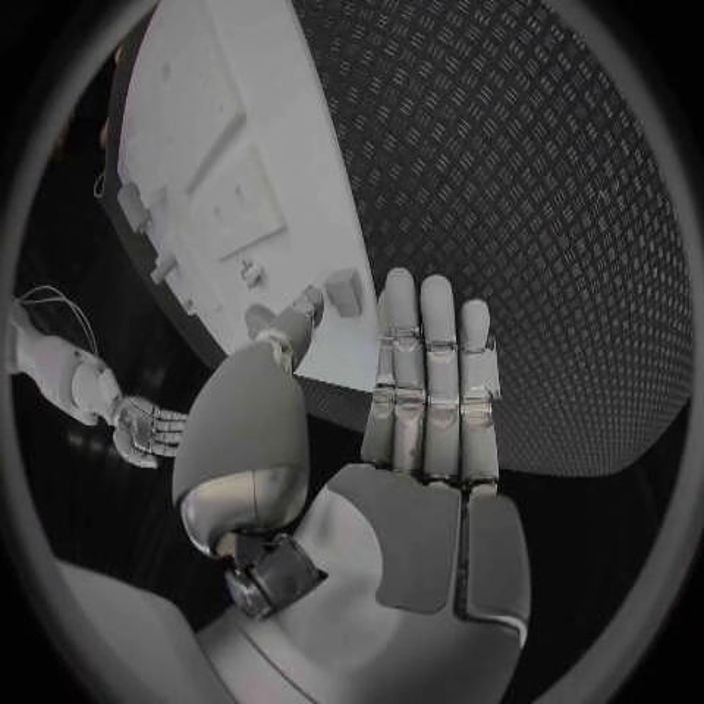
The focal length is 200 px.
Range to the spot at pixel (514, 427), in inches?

roughly 6.6 in

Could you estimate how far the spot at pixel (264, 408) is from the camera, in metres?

roughly 0.061 m

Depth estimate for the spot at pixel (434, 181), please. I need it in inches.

roughly 3.2 in

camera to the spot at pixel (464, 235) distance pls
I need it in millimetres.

roughly 92 mm

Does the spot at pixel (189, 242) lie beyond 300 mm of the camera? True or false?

false

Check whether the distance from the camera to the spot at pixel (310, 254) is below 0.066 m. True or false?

false

